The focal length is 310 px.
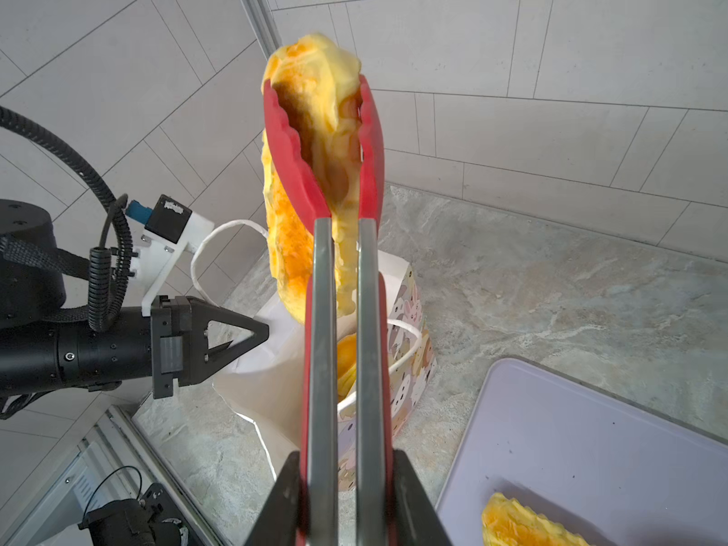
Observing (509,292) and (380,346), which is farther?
(509,292)

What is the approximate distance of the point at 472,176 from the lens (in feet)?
2.109

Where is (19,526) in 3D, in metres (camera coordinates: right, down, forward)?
(-0.647, 0.442, 0.502)

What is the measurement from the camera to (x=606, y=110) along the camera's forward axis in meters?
0.453

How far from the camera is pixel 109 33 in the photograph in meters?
0.463

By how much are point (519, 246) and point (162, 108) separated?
68.1 cm

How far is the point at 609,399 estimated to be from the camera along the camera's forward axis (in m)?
0.415

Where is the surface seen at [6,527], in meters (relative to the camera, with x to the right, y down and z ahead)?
(-0.665, 0.439, 0.494)

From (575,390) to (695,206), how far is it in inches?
12.04

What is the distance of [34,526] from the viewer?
496mm

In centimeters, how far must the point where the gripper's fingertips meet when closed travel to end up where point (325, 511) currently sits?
2.5

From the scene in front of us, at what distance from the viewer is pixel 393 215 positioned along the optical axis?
696mm

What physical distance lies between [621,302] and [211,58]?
0.802 m

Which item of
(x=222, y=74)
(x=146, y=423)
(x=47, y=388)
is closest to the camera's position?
(x=47, y=388)

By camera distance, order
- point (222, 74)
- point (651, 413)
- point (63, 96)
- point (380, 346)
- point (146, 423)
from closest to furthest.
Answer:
point (380, 346), point (651, 413), point (63, 96), point (146, 423), point (222, 74)

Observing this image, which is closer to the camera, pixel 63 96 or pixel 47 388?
pixel 47 388

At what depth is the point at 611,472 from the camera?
37.7cm

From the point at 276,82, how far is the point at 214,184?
0.598 meters

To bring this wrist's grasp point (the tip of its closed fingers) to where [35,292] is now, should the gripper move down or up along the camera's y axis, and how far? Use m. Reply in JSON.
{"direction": "up", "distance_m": 0.046}

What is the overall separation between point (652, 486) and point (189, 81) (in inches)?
35.04

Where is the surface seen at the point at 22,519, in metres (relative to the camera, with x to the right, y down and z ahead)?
(-0.644, 0.433, 0.506)

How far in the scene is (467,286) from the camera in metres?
0.560

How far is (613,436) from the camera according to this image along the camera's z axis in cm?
39.7

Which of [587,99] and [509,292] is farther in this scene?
[509,292]

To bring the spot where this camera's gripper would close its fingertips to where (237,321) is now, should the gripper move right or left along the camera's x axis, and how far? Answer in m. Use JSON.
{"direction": "left", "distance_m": 0.115}

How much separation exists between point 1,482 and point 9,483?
13mm

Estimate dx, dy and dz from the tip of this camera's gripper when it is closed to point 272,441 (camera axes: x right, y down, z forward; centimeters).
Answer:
(-6.8, 7.0, 14.5)
